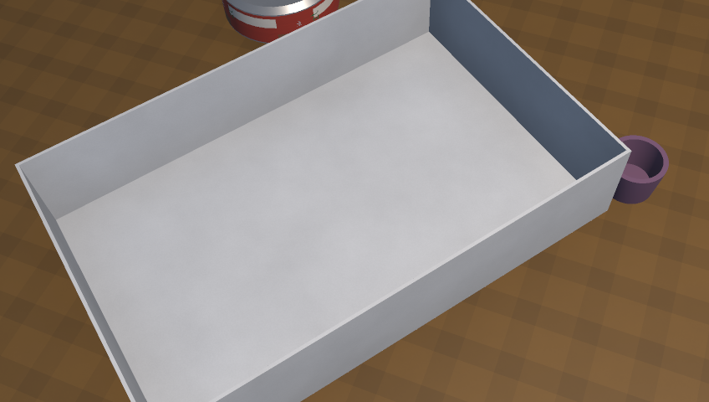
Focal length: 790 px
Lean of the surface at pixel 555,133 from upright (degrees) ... 0
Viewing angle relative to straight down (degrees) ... 34
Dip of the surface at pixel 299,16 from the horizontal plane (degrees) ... 90
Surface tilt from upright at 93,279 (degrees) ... 90
